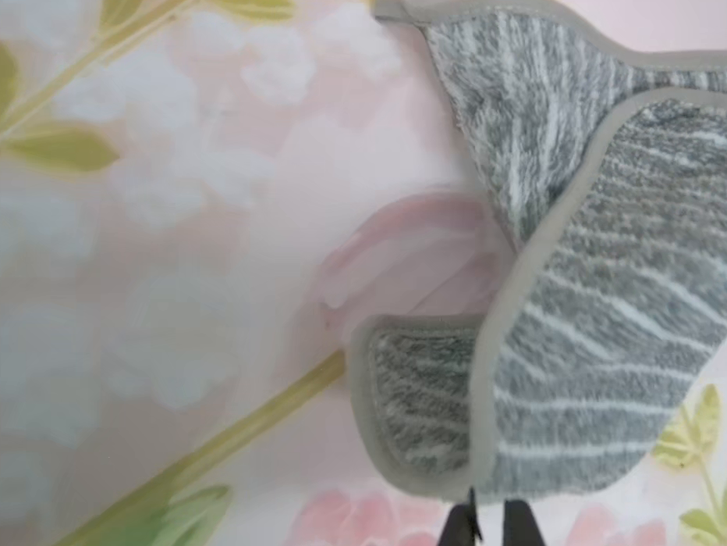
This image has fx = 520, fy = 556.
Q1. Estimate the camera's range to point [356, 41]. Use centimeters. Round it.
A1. 21 cm or so.

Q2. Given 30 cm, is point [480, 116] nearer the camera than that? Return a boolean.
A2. True

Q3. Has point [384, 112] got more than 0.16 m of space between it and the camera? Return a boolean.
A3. True

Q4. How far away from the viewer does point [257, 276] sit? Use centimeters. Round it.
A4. Its depth is about 19 cm.

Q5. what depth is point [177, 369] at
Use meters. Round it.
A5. I'd say 0.19 m.

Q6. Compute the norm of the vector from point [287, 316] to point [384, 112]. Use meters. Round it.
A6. Estimated: 0.08 m.

